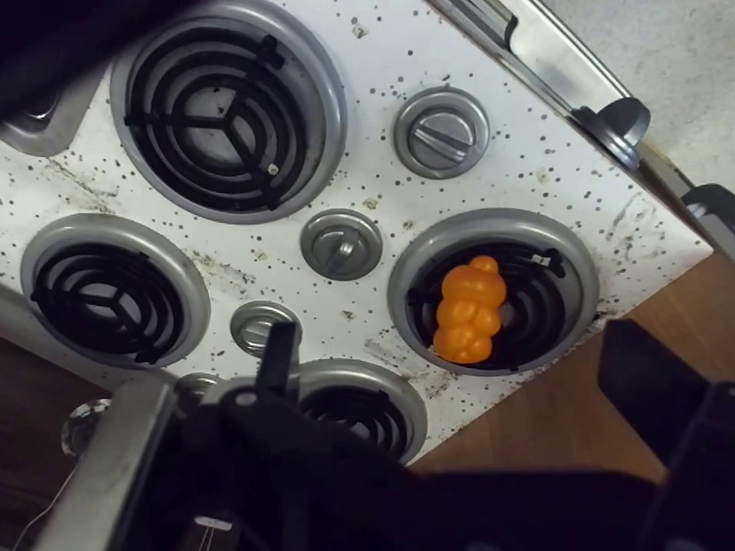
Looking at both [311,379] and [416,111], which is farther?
[311,379]

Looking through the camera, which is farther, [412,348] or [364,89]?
[412,348]

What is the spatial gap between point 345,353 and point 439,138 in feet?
0.593

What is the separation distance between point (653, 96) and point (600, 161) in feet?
2.207

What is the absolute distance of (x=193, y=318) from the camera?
39.8 centimetres

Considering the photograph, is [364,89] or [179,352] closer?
[364,89]

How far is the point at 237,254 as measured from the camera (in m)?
0.378

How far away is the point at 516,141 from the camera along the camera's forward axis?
32.0 centimetres

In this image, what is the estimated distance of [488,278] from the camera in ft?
1.140

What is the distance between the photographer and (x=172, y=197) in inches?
13.59

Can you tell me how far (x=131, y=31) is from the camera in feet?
0.973

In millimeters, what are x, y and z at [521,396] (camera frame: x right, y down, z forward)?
(114, 89, 418)

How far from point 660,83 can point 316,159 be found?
757 millimetres

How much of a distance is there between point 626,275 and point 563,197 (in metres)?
0.073

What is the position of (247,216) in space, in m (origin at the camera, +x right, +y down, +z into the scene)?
(-0.075, -0.037, 0.352)

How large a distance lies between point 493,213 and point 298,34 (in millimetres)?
151

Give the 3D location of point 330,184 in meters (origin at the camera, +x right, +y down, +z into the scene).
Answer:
(-0.023, -0.056, 0.344)

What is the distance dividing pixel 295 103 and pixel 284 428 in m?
0.244

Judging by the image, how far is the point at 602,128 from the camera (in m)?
0.332

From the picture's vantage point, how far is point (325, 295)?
39.2 cm

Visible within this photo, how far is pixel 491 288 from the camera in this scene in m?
0.347
